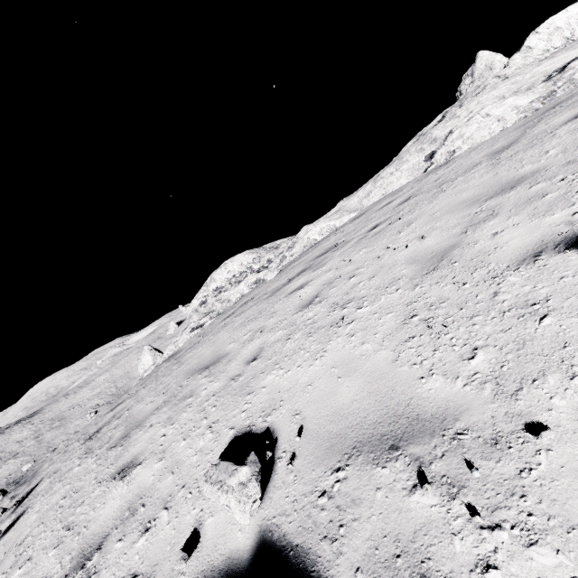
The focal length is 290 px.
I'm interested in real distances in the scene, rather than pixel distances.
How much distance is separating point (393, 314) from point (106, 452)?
210 inches

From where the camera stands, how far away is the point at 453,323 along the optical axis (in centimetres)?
276

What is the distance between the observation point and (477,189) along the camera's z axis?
4.91 metres

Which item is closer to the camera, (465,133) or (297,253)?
(465,133)

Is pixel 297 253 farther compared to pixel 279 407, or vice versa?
pixel 297 253

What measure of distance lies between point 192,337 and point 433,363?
8.64 meters

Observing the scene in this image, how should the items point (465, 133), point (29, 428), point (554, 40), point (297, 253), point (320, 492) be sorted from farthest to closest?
point (29, 428) → point (554, 40) → point (297, 253) → point (465, 133) → point (320, 492)

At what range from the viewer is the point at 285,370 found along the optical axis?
12.6 feet

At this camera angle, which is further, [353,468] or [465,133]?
[465,133]

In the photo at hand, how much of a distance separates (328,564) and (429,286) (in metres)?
2.82

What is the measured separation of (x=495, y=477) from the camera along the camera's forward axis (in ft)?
5.36

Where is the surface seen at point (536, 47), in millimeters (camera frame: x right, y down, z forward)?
(12560, -12284, 14695)

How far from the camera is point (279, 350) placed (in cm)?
439

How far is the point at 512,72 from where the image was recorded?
13164mm

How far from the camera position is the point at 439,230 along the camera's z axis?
4492 mm

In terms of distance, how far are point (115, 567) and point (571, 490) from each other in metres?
3.70

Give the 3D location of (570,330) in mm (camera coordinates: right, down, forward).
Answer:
(2002, 299, 2057)

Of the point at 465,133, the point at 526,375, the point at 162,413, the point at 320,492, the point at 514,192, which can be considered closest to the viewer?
the point at 526,375

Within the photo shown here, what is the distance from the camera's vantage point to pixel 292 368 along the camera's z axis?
380cm

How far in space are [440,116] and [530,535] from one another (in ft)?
71.4

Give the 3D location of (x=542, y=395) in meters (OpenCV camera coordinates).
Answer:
(1.61, 0.67, 1.83)

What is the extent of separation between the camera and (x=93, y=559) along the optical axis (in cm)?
300

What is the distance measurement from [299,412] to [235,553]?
121cm
